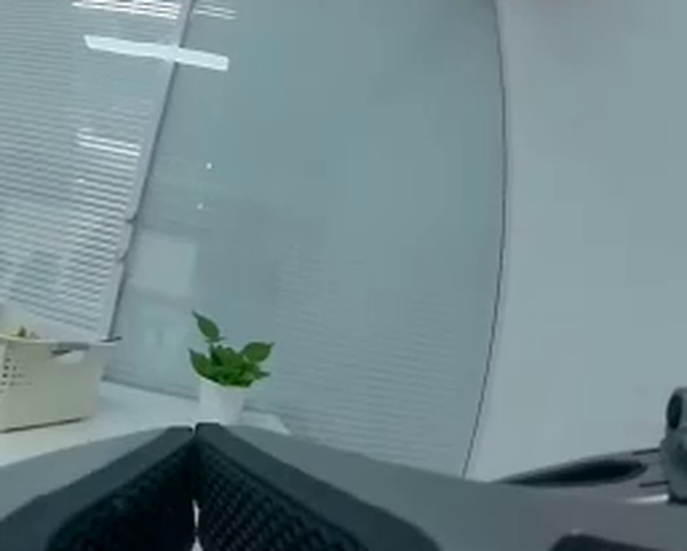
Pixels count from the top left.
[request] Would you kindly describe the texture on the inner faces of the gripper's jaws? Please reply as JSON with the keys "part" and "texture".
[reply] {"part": "inner faces of the gripper jaws", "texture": "dark, grid-like bumps"}
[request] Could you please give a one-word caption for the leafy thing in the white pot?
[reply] Plant
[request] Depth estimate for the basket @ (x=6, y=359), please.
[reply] 15.8 in
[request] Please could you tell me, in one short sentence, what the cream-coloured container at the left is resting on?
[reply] The cream-coloured container is resting on a white surface.
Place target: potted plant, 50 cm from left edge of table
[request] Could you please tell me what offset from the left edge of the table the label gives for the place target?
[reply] 50 cm
